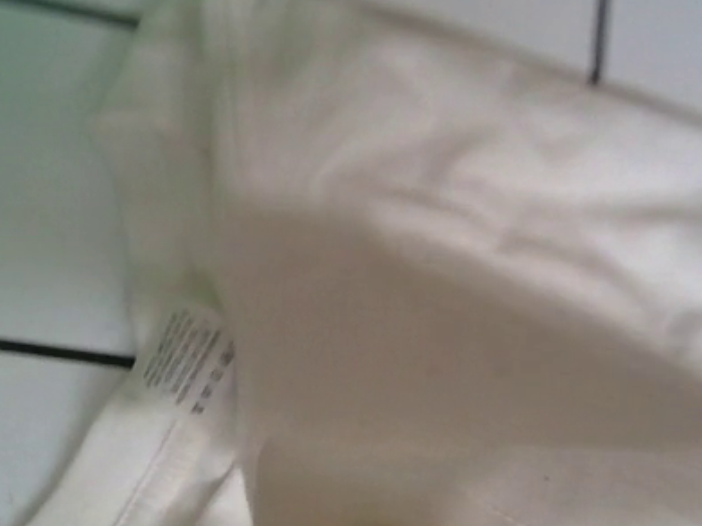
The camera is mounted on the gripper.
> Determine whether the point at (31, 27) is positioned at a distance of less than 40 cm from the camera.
yes
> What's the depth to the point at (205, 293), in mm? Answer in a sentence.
Along the camera's viewing axis, the point at (205, 293) is 205 mm out.
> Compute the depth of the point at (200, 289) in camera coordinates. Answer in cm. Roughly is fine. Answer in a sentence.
The point at (200, 289) sits 21 cm from the camera.
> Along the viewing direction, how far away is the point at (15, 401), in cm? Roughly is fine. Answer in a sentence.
The distance between the lens and the point at (15, 401) is 20 cm.
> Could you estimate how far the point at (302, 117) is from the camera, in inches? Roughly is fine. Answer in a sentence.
The point at (302, 117) lies at roughly 8 in from the camera.
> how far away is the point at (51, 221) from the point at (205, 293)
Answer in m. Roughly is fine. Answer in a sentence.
In the real scene, the point at (205, 293) and the point at (51, 221) are separated by 0.05 m, point to point.
